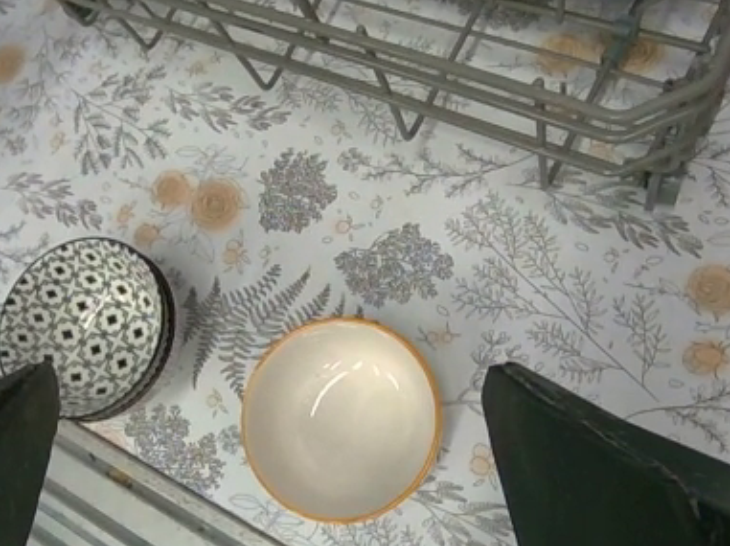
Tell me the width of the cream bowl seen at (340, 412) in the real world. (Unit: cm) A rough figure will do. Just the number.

11

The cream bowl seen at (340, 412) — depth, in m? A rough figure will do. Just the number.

0.44

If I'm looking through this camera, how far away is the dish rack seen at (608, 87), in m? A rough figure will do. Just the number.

0.46

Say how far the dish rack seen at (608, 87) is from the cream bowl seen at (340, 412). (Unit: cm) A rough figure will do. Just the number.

26

